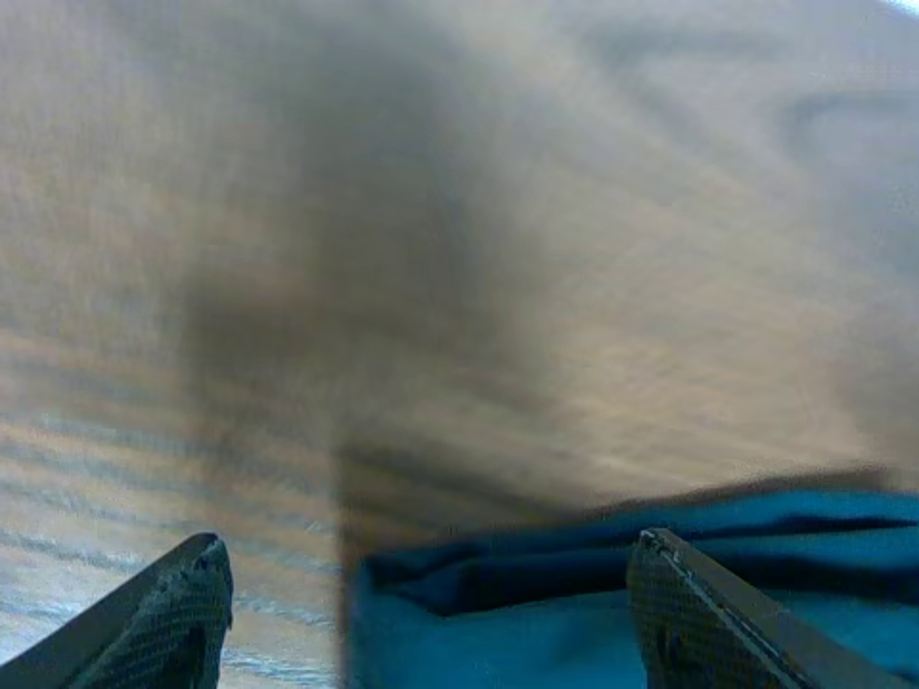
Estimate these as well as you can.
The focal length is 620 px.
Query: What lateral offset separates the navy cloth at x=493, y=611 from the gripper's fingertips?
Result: 1.9 cm to the right
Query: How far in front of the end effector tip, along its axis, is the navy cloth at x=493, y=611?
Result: 5.8 cm
